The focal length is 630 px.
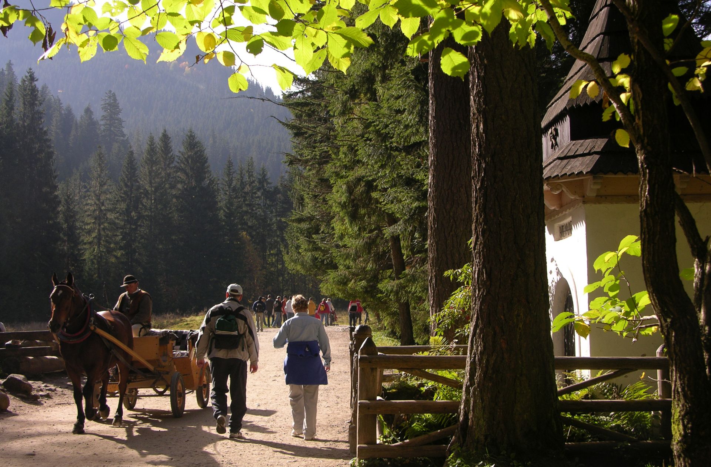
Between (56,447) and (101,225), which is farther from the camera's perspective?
(101,225)

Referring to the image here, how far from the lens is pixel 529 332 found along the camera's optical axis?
5.13 m

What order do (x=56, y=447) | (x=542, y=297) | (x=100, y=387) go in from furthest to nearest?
(x=100, y=387), (x=56, y=447), (x=542, y=297)

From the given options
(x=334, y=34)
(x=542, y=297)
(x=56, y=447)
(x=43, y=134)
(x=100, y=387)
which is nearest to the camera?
(x=334, y=34)

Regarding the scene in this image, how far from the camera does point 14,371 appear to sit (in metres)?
13.0

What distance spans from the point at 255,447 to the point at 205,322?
71.4 inches

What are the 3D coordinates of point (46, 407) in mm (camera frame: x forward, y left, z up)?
(11336, 5610, -3145)

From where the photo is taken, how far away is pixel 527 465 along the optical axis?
16.0 feet

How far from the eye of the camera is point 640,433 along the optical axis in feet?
20.2

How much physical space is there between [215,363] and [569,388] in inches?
181

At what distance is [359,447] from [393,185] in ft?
37.7

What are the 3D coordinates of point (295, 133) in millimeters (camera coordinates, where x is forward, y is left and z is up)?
(33250, 3200, 5288)

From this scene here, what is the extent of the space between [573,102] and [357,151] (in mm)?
11264

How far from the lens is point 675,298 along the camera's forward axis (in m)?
3.34

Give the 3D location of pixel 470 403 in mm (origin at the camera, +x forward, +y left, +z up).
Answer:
(5270, -972, -1428)

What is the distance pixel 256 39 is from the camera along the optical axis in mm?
3668

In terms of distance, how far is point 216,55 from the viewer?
4129 millimetres

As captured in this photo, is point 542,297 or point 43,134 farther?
point 43,134

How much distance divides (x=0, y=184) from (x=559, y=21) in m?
65.7

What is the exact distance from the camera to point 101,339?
29.6 ft

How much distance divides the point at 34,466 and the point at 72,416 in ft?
12.4

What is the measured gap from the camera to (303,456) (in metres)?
7.22

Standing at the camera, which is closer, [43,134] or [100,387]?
[100,387]
